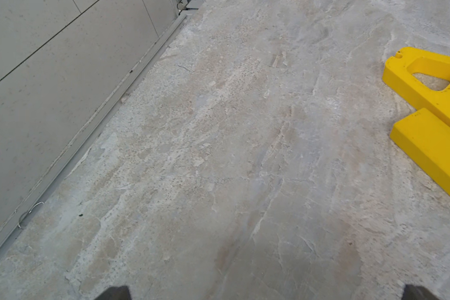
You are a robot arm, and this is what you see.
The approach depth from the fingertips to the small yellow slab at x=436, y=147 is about 4 inches.
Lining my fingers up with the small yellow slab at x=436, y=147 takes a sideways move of 4 inches to the right.
